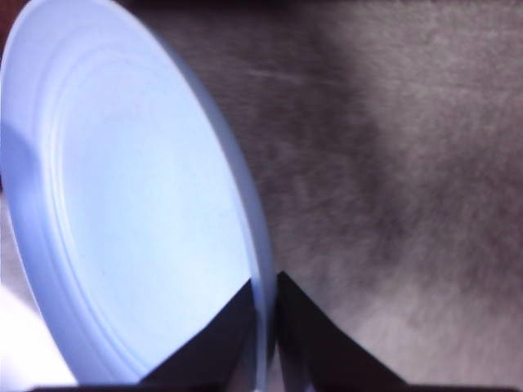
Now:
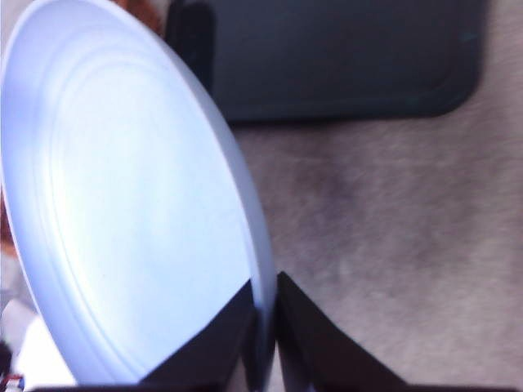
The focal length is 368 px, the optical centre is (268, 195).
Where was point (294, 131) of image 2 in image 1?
[259, 20]
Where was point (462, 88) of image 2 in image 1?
out of view
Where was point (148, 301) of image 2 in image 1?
out of view
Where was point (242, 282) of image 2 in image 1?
moved
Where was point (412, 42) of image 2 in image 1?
out of view
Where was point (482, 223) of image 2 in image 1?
out of view
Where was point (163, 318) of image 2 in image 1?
out of view
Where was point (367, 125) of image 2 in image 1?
[397, 14]
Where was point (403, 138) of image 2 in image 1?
[470, 46]
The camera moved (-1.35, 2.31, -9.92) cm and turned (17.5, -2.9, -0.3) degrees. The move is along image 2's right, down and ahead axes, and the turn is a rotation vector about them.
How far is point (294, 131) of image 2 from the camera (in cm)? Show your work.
Match in image 1: (259, 20)
Lens distortion: small
Corrected for the turn = (259, 20) rotated by (-17.5, 2.9, 0.3) degrees = (278, 144)
Disparity in x = 278 - 294 = -16 px
Pixels from centre = 278 - 268 = 10 px
Depth = (focal length × move right - pixels from centre × move ahead) / disparity = (368 × (-1.35) - 10 × (-9.92)) / (-16) = (-496.8 - (-99.2)) / (-16) = -397.6 / (-16) = 24.9 cm
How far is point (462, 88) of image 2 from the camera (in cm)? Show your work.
Match in image 1: out of view, so can't triangulate
Depth by eye ≈ 18.9 cm
